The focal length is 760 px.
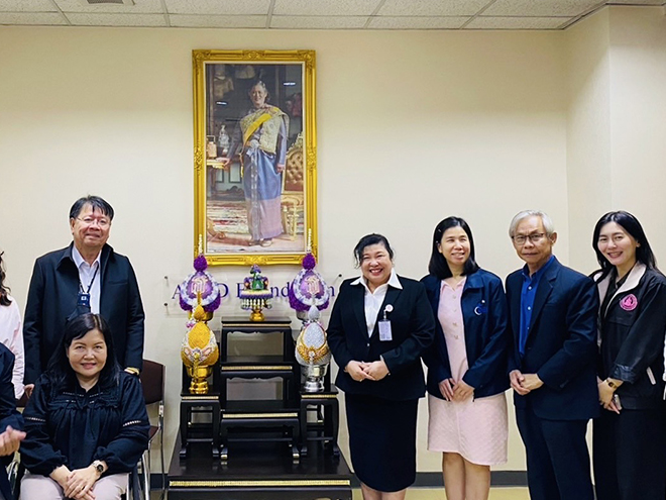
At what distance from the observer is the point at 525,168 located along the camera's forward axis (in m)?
4.75

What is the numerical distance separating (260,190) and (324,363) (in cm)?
118

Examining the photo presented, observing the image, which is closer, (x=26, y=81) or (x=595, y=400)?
(x=595, y=400)

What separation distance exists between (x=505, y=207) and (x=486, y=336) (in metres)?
1.44

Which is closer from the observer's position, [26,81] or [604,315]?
[604,315]

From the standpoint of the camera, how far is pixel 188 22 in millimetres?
4456

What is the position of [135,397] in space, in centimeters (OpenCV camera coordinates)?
(-78, 58, 302)

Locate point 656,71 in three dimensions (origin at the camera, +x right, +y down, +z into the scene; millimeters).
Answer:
(1805, -997, 4225)

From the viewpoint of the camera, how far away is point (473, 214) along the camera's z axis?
15.5 ft

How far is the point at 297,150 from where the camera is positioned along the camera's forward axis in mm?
4636

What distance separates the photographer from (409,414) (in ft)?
11.6

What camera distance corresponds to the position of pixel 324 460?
3.86 metres

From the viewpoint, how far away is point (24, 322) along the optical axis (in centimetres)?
322

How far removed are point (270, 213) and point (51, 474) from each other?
85.1 inches

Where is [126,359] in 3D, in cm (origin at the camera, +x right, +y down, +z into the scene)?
(-90, 48, 333)

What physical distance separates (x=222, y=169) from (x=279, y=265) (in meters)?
0.67

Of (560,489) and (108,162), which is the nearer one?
(560,489)

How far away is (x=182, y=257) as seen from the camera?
4.60 meters

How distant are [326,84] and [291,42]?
1.08ft

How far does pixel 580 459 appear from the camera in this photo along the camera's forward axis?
127 inches

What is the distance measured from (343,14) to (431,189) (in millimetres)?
1179
